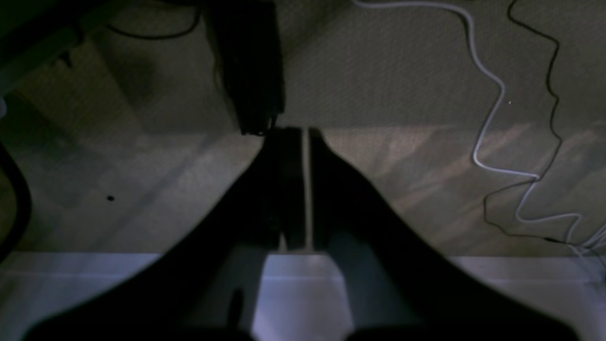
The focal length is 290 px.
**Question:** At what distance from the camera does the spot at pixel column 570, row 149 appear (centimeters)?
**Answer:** roughly 73.9 centimeters

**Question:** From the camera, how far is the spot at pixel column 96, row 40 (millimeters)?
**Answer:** roughly 589 millimeters

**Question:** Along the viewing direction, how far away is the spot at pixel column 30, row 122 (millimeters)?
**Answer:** roughly 739 millimeters

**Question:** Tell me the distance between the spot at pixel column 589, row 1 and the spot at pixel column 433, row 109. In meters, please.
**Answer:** roughly 0.308 meters

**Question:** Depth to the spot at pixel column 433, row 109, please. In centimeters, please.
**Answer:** roughly 66.4 centimeters

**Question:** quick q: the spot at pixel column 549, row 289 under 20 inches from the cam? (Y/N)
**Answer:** N

